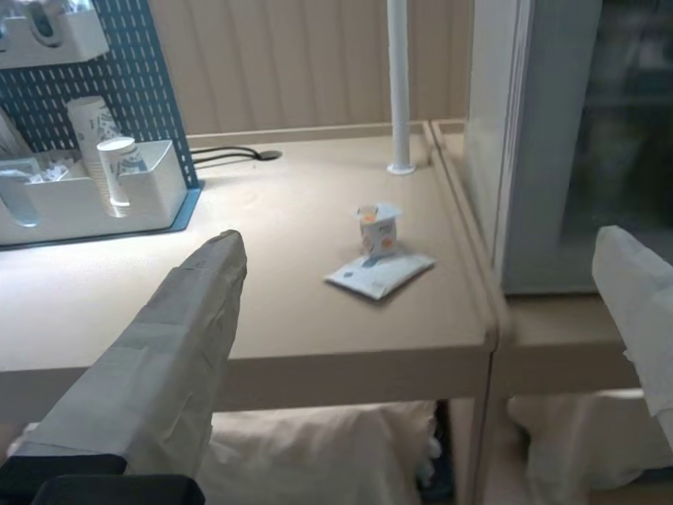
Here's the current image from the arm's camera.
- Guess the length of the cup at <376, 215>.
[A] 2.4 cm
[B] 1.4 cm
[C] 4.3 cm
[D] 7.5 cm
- D
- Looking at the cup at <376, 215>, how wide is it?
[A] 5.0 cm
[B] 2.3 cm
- A
